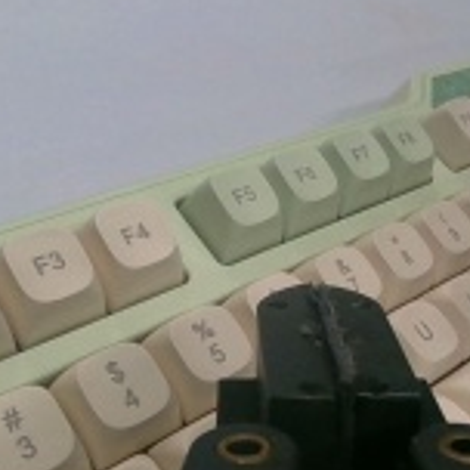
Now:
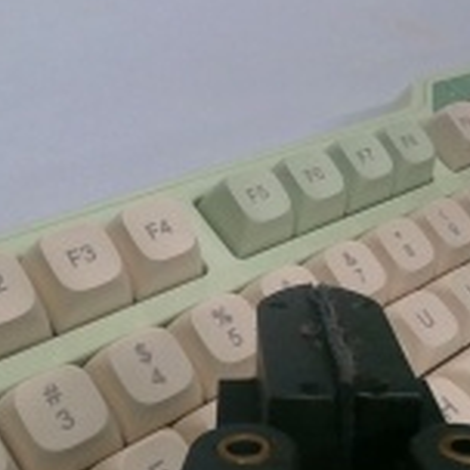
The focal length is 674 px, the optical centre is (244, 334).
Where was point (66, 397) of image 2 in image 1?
[27, 422]
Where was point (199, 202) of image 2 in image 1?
[181, 204]
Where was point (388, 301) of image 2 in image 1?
[385, 309]
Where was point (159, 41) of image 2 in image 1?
[144, 31]
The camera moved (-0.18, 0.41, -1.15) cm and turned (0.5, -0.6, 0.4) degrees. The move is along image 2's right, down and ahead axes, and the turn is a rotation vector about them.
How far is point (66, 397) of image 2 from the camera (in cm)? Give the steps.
Match in image 1: (27, 422)
Lens distortion: small
Corrected for the turn = (27, 422) rotated by (-0.5, 0.6, -0.4) degrees = (35, 429)
Disparity in y = 429 - 397 = 32 px
Pixels from centre = 429 - 334 = 95 px
Depth = (focal length * move down - pixels from centre * move ahead) / disparity = (674 * 0.41 - 95 * (-1.15)) / 32 = (276.34 - (-109.25)) / 32 = 385.59 / 32 = 12.0 cm
